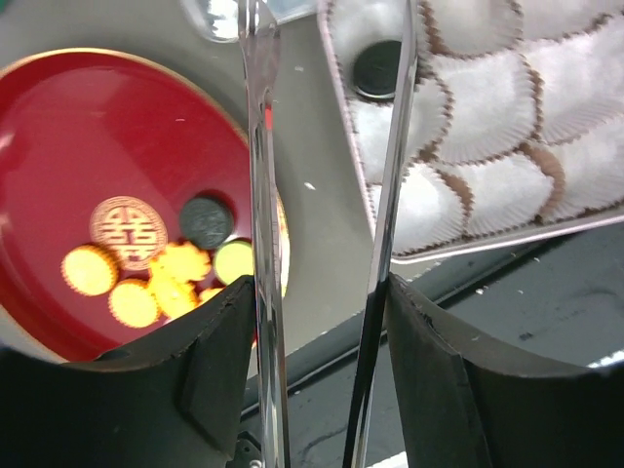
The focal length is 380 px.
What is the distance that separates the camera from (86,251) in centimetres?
34.4

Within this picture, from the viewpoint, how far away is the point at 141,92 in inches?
11.89

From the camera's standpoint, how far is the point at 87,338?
39.1 cm

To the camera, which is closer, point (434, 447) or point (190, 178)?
point (434, 447)

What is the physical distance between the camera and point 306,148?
1.005 feet

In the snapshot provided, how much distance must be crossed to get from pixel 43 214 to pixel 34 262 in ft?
0.18

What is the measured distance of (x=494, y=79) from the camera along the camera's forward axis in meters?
0.25

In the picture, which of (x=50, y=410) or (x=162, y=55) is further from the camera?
(x=162, y=55)

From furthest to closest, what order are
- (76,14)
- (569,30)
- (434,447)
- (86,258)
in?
(86,258), (76,14), (569,30), (434,447)

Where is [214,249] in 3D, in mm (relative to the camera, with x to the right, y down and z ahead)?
(-90, 13, 335)

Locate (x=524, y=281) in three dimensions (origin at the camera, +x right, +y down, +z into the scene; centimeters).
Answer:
(17.4, 3.9, 31.8)

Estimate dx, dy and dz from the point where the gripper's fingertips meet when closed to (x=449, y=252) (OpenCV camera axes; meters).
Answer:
(0.093, -0.007, 0.120)

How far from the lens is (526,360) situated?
0.07 metres

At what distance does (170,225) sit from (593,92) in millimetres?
337

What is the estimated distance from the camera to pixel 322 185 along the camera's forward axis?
1.031ft

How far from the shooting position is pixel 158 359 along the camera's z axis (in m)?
0.07

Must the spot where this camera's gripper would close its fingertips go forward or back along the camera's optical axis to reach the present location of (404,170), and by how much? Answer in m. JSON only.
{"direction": "forward", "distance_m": 0.120}

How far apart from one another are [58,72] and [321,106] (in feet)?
0.69

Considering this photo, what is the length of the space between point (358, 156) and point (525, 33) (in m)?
0.13

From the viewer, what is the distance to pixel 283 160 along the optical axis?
31.2cm

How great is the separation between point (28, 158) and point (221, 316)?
13.42 inches

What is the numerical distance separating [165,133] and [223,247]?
0.11 meters

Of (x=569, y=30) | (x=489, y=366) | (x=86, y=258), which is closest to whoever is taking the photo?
(x=489, y=366)

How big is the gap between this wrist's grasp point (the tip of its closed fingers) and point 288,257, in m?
0.19

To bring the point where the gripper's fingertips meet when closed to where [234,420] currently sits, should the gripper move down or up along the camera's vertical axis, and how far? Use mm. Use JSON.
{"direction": "down", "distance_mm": 36}

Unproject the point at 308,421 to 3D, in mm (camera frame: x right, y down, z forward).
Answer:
(-9, 193, 392)

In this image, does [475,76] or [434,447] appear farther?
[475,76]
